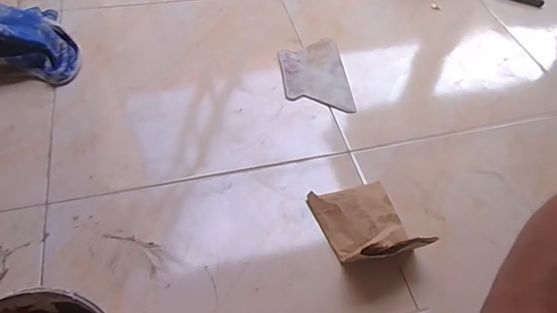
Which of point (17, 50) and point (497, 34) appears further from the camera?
point (497, 34)

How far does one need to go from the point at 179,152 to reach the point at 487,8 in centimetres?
82.3

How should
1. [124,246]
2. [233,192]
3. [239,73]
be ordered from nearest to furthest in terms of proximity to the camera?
[124,246]
[233,192]
[239,73]

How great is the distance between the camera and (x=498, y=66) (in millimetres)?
877

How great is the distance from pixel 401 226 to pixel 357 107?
25.0 cm

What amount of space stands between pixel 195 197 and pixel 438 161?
0.421 metres

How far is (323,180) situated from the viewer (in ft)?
2.227

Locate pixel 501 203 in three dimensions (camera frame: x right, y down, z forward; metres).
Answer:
(0.375, 0.080, 0.690)

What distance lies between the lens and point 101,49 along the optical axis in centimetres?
81.3

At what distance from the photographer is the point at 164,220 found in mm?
624

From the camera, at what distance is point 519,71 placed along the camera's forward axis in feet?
2.841

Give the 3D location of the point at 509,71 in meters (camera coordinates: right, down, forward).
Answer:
(0.485, -0.180, 0.864)

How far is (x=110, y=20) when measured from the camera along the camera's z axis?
86.1 cm

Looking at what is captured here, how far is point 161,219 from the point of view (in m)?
0.625

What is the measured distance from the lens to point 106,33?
2.756 ft

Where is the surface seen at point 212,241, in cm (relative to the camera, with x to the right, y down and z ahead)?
(-9.9, 12.7, 61.0)

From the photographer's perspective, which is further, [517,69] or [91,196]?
[517,69]

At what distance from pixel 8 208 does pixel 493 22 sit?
1053mm

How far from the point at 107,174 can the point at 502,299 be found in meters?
0.574

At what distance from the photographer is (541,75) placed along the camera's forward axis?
2.834 feet

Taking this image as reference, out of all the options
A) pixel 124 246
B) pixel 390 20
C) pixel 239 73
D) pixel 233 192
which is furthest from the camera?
pixel 390 20

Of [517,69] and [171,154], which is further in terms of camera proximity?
[517,69]

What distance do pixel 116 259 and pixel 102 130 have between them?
237 millimetres
